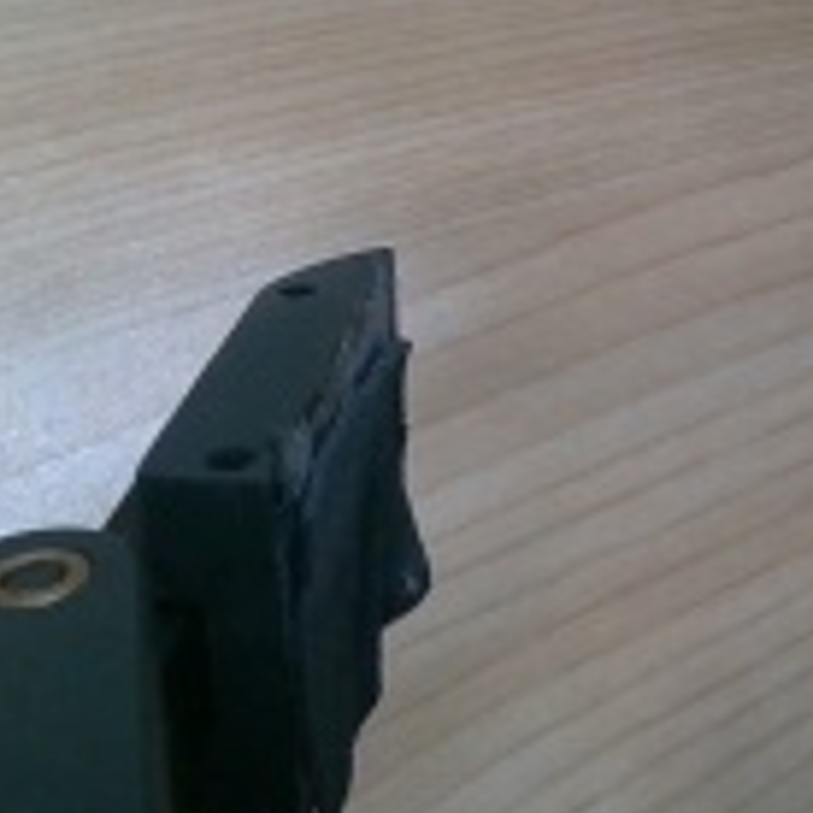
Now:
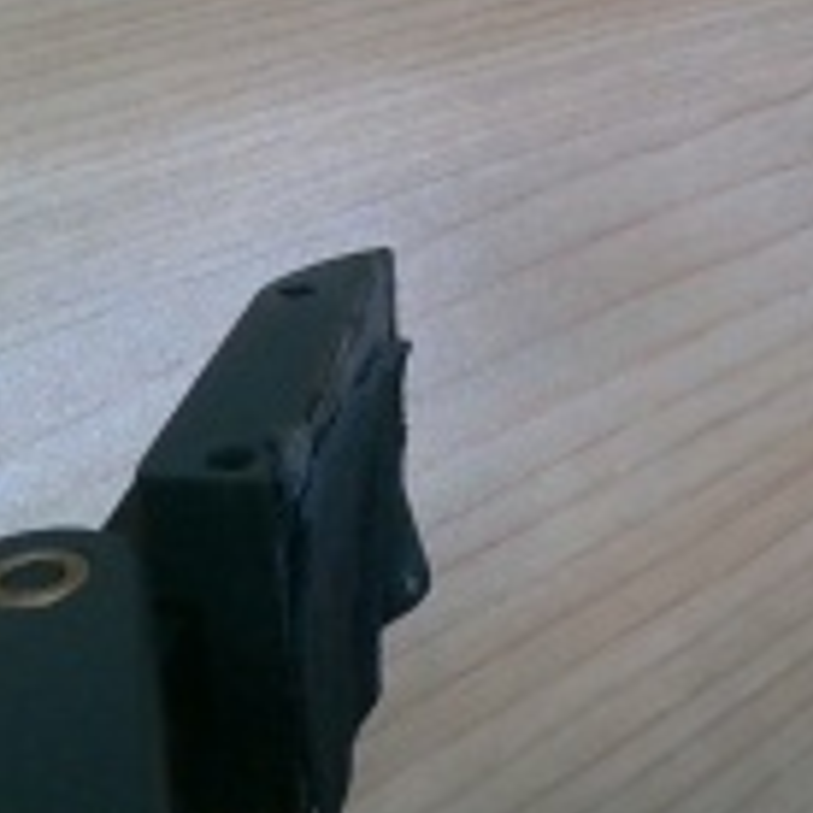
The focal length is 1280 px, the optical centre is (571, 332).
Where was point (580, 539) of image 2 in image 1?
[682, 507]
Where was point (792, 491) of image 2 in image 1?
out of view
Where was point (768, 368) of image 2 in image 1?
out of view
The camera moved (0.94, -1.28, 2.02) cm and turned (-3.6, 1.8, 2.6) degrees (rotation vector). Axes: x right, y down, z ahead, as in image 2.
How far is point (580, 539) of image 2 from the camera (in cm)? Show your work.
In image 1: (682, 507)
Lens distortion: small
With the camera's turn undone = (682, 507) rotated by (3.6, -1.8, -2.6) degrees = (647, 421)
Disparity in y = 421 - 539 = -118 px
Pixels from centre = 421 - 332 = 89 px
Depth = (focal length · move down - pixels from centre · move ahead) / disparity = (1280 · (-1.28) - 89 · 2.02) / (-118) = (-1638.4 - 179.78) / (-118) = -1818.18 / (-118) = 15.4 cm
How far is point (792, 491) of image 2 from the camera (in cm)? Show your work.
In image 1: out of view, so can't triangulate
Estimated depth ≈ 16.7 cm
